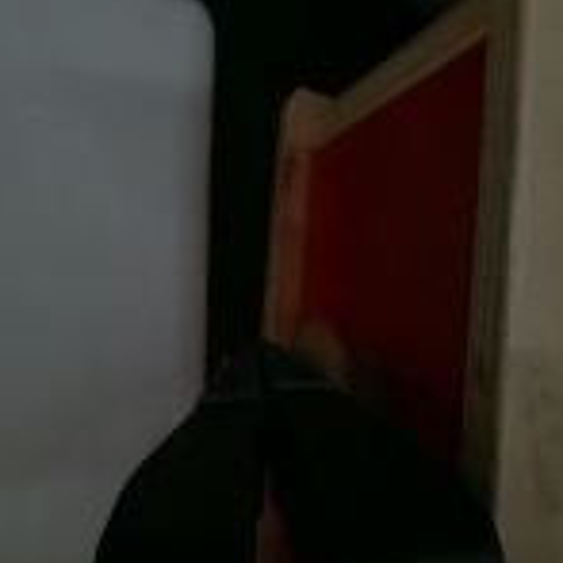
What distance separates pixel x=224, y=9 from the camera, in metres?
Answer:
0.217 metres
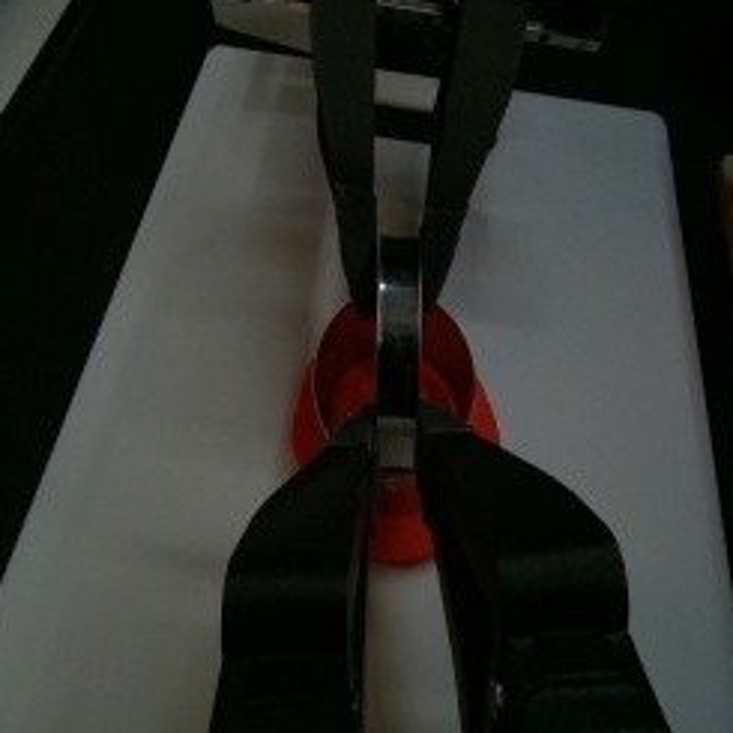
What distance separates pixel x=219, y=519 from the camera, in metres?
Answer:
0.190 metres
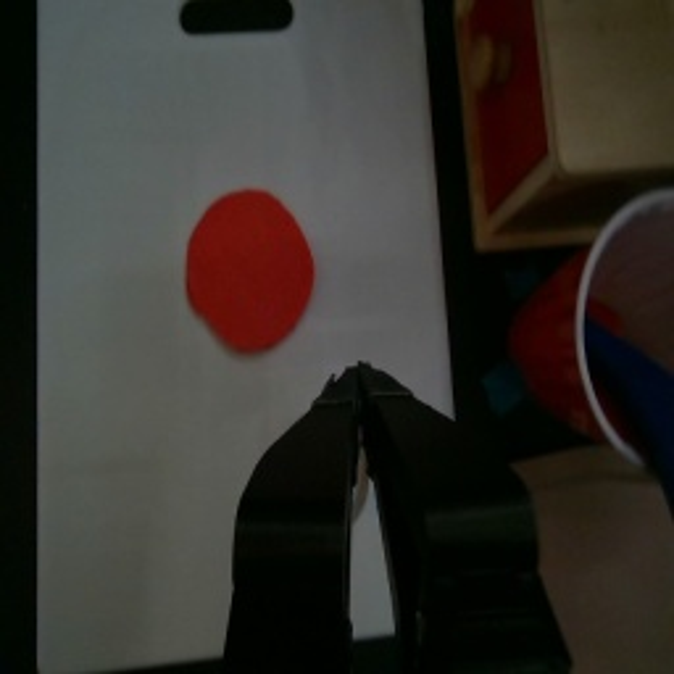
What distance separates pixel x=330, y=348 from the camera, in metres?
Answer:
0.287 metres
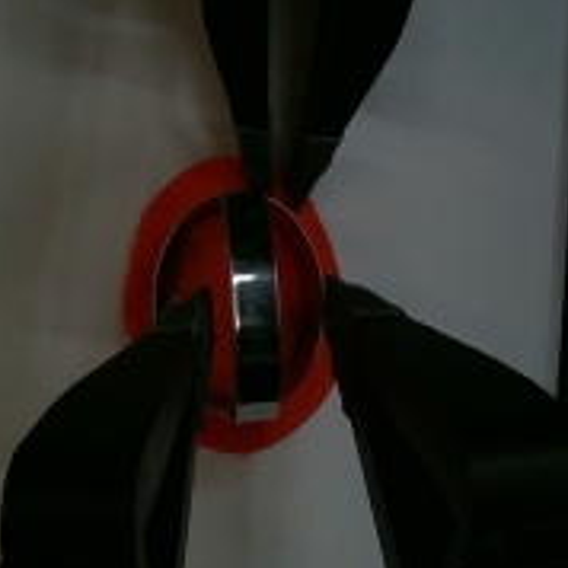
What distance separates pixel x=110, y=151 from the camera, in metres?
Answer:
0.199 metres
